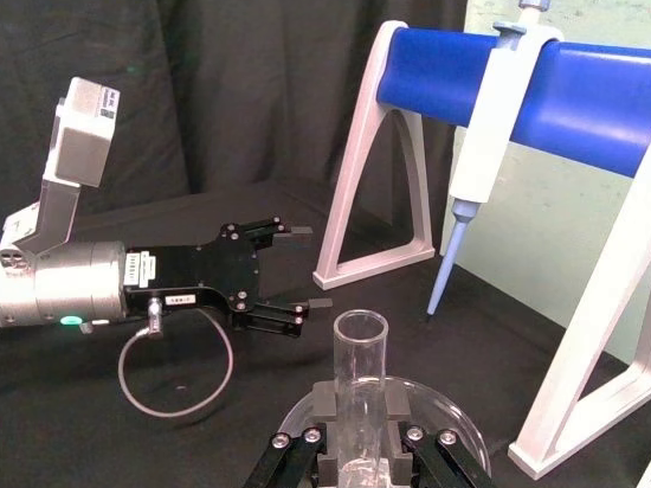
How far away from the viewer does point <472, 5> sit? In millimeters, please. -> 803 mm
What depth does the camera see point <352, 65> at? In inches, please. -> 31.0 in
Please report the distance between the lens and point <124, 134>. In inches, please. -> 26.8 in
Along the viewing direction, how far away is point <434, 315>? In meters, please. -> 0.496 m
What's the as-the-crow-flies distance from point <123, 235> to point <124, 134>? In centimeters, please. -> 15.3 cm
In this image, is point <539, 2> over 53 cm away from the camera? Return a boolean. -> False
